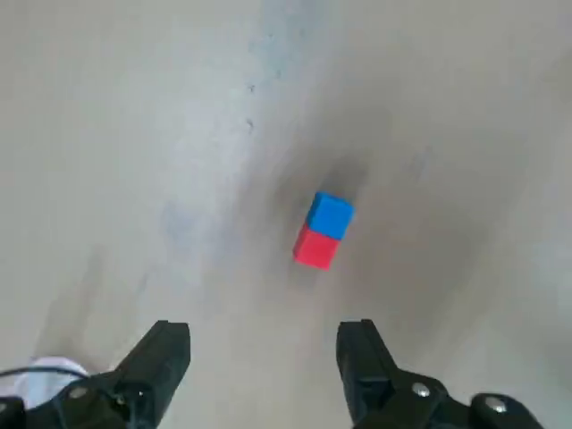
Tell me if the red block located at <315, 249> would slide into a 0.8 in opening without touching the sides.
no
